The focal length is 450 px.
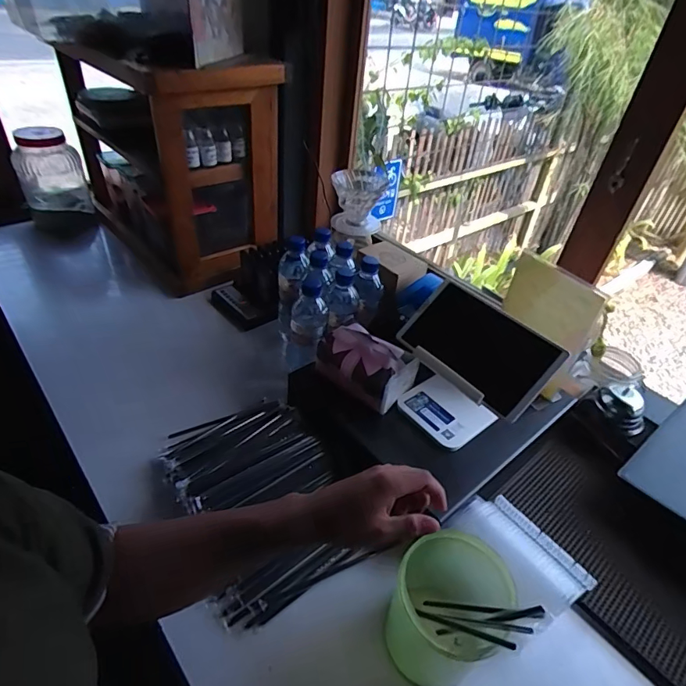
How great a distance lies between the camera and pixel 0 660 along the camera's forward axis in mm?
229

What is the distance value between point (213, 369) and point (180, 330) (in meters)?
0.137

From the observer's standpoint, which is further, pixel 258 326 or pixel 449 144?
pixel 449 144

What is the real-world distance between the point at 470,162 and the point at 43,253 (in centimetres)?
213.9

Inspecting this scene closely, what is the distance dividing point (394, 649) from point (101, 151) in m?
1.188

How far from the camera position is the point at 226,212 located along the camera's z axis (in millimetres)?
1010

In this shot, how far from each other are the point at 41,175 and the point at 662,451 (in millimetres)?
1391

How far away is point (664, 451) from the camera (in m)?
0.708

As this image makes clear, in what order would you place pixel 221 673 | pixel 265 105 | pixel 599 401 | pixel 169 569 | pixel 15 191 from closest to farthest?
1. pixel 169 569
2. pixel 221 673
3. pixel 599 401
4. pixel 265 105
5. pixel 15 191

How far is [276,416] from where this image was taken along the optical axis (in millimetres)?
734

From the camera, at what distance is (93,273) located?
1.129 meters

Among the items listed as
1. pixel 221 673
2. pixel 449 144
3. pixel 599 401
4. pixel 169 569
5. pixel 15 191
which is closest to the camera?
pixel 169 569

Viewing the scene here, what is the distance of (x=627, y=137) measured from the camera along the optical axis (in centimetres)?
65.3

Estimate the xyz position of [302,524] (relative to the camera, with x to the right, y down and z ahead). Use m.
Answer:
(-0.039, 0.177, 0.437)

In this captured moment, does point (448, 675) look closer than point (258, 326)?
Yes

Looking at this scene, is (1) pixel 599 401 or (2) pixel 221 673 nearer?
(2) pixel 221 673

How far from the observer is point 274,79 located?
889 millimetres

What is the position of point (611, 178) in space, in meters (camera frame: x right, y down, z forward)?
(0.409, -0.250, 0.684)

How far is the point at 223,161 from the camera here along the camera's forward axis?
0.947 m

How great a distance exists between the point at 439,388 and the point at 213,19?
73.9 cm

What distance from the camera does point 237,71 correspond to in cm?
80.7

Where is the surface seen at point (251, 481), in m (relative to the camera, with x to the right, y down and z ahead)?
(-0.126, 0.192, 0.622)

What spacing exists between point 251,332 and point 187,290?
23.3 cm
